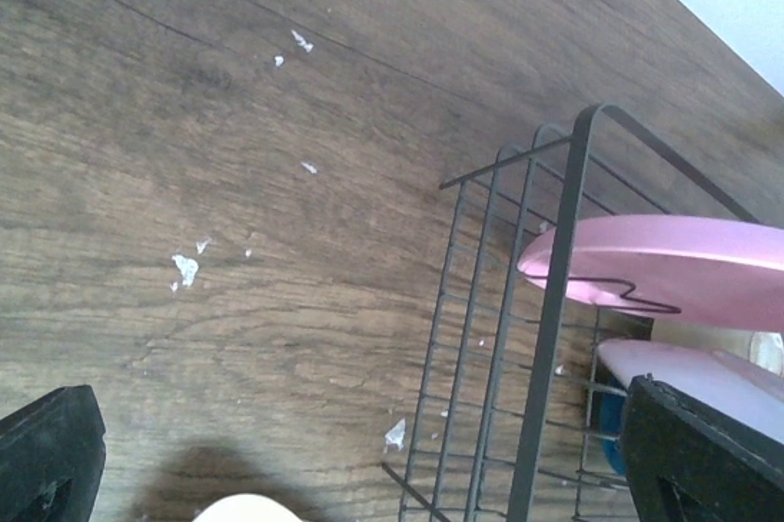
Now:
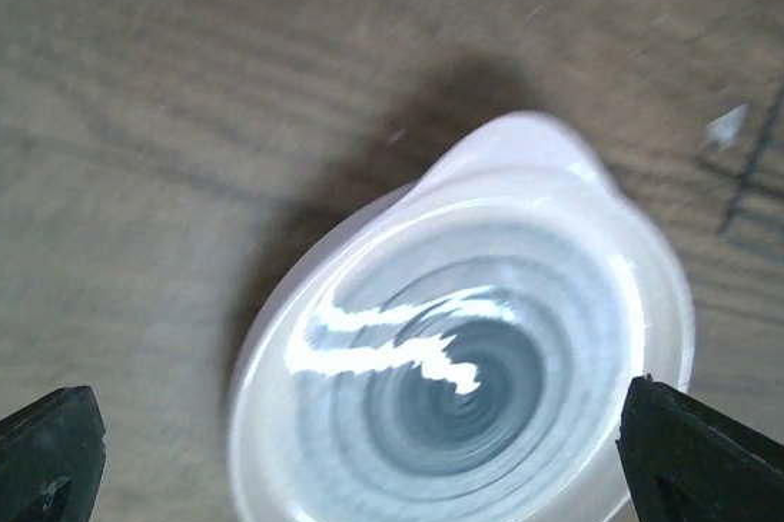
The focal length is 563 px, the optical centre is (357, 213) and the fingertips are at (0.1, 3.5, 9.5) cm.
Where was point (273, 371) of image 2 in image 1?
out of view
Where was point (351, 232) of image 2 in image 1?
out of view
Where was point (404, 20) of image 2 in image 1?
[139, 435]
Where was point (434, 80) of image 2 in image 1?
[168, 470]
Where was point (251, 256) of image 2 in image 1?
out of view
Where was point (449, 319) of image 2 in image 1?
out of view
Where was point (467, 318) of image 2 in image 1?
out of view
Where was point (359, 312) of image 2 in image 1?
out of view
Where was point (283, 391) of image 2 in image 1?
out of view
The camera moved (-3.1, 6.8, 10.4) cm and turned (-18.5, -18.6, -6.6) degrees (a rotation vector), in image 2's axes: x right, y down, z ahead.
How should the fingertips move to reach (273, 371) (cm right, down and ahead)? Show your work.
Same point in image 1: out of view, so can't triangulate
Depth by eye ≈ 19.2 cm
Right of the camera = (x − centre x) × depth ÷ focal length = (273 − 357) × 19.2 ÷ 563 = -2.9 cm
Down from the camera = (y − centre y) × depth ÷ focal length = (371 − 213) × 19.2 ÷ 563 = 5.4 cm
Offset = (right, down, depth) − fingertips = (-2.9, 5.4, 19.2) − (0.1, 3.5, 9.5) = (-3.0, 1.9, 9.7) cm
Between the fingers? no
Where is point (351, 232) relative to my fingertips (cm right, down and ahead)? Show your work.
Same point in image 1: out of view, so can't triangulate
Depth by eye ≈ 17.8 cm
Right of the camera = (x − centre x) × depth ÷ focal length = (351 − 357) × 17.8 ÷ 563 = -0.2 cm
Down from the camera = (y − centre y) × depth ÷ focal length = (232 − 213) × 17.8 ÷ 563 = 0.6 cm
Offset = (right, down, depth) − fingertips = (-0.2, 0.6, 17.8) − (0.1, 3.5, 9.5) = (-0.3, -2.9, 8.3) cm
Between the fingers? no
